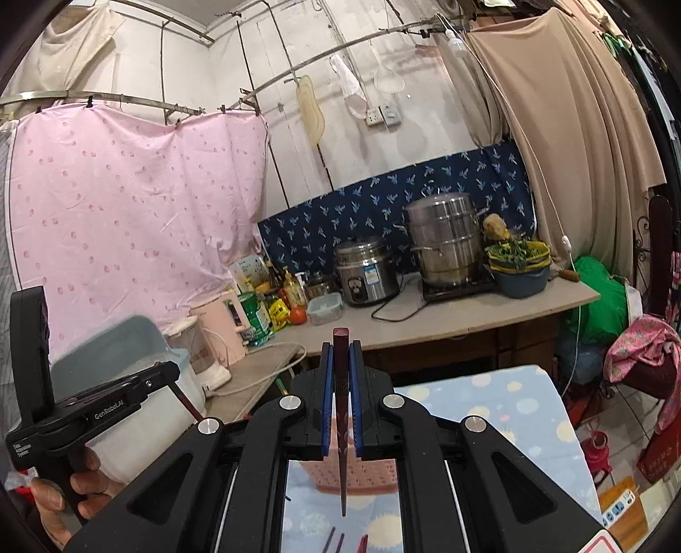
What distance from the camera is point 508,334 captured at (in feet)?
2.585

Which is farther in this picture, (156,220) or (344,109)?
(344,109)

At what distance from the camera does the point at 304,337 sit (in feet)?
3.245

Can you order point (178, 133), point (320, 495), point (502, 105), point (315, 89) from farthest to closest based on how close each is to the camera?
point (315, 89) → point (178, 133) → point (502, 105) → point (320, 495)

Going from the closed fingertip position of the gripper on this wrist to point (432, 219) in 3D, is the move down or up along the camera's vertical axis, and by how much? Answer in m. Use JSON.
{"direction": "up", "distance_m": 0.262}

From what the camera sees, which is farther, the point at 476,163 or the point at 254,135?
the point at 254,135

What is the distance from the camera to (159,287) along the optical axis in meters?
0.789

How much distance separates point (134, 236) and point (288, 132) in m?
1.023

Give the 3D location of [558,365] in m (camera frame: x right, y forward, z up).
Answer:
(0.915, 0.802, -0.337)

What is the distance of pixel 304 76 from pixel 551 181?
121.4cm

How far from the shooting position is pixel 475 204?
1088 millimetres

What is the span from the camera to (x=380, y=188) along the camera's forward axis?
118.3cm

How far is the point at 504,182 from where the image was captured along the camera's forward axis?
951 mm

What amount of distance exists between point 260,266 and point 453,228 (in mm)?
1032

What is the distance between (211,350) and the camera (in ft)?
2.638

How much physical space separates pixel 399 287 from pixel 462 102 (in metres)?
1.002

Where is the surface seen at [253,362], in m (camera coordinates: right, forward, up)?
(-0.299, 0.834, -0.259)

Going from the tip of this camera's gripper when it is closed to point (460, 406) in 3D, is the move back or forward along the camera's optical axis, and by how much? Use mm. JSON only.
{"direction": "forward", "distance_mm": 338}

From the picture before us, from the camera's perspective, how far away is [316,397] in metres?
0.083

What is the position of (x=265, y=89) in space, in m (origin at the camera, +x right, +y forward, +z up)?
(-0.463, 1.224, 1.192)

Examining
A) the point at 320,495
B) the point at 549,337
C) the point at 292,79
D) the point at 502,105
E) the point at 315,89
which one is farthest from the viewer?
the point at 315,89

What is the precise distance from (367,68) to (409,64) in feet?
0.765

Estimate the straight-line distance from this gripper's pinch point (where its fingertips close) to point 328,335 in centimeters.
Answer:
83.2

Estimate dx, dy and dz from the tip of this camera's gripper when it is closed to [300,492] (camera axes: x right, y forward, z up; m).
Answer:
(-0.077, 0.242, -0.343)

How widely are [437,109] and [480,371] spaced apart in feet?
4.119

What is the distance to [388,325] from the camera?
0.878m
